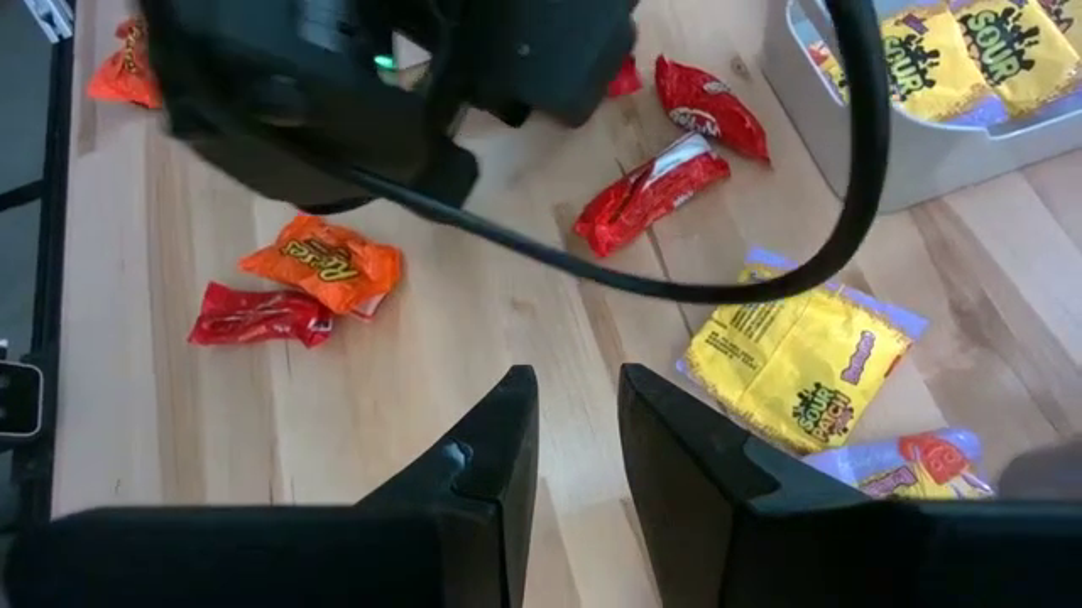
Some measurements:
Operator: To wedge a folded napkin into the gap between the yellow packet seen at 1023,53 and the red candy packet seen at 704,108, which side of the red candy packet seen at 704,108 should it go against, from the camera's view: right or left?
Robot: right
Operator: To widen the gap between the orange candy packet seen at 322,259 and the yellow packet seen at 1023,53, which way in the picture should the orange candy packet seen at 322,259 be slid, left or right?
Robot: left
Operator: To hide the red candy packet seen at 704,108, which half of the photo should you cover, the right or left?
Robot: right
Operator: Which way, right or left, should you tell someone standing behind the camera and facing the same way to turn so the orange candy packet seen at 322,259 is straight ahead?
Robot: left
